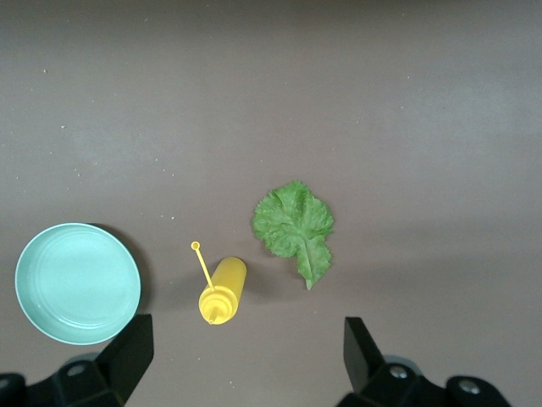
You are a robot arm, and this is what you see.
Tell me how far into the scene the surface at (430, 69) sits, measured from the camera. In centimetres, please.
Answer:
50.3
What depth would a depth sensor at the camera report for the surface at (180, 182), in centimetres?
Answer:
52.3
Tell me how far into the scene the surface at (136, 291) sits, measured from the camera. In centimetres, please.
Answer:
52.2
Pick the nearer of the surface at (90, 389) and the surface at (325, 147).
Answer:
surface at (90, 389)
please estimate depth for the surface at (118, 23)
In centimetres, please.
Answer:
49.9
Where along the depth axis is the surface at (286, 36), counting from the camera, in centimetres?
Answer:
49.9
